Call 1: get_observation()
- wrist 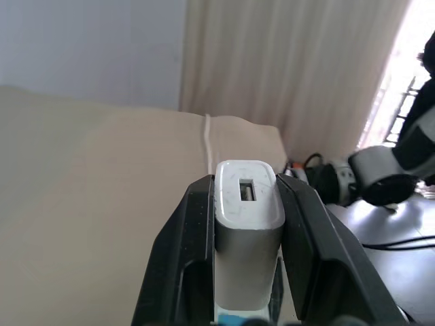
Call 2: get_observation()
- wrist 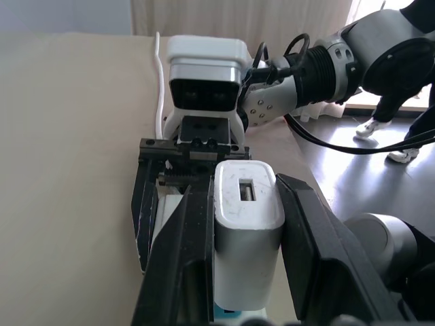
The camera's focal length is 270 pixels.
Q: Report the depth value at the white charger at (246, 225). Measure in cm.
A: 7.7
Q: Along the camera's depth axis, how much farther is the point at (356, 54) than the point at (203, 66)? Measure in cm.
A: 11.6
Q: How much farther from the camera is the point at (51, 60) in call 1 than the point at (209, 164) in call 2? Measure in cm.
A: 69.7
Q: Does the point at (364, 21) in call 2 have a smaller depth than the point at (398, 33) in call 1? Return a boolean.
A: True
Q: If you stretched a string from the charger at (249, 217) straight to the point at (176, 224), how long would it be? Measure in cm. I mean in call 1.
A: 2.2
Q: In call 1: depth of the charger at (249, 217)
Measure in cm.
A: 7.9
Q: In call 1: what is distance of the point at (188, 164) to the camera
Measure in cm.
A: 50.3
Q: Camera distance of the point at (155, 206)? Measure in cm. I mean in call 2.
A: 16.7
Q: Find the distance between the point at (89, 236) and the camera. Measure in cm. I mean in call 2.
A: 18.4
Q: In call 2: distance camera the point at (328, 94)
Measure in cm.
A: 26.8
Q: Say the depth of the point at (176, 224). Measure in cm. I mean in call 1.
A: 7.1
